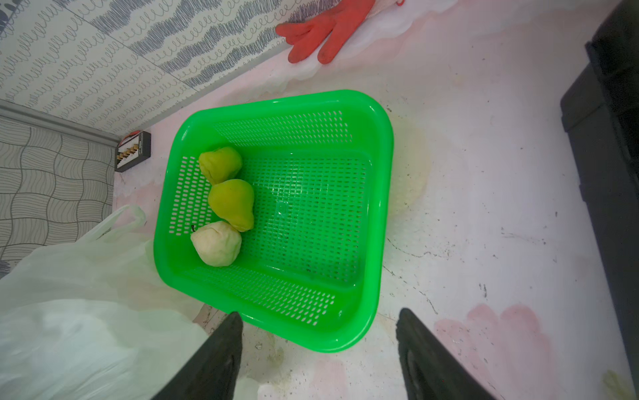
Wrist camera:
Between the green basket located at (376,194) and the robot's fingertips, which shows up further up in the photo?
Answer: the green basket located at (376,194)
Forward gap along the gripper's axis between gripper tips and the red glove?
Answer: 40.1 cm
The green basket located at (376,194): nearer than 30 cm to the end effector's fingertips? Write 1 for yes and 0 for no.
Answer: 1
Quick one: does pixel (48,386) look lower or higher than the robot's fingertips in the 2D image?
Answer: lower
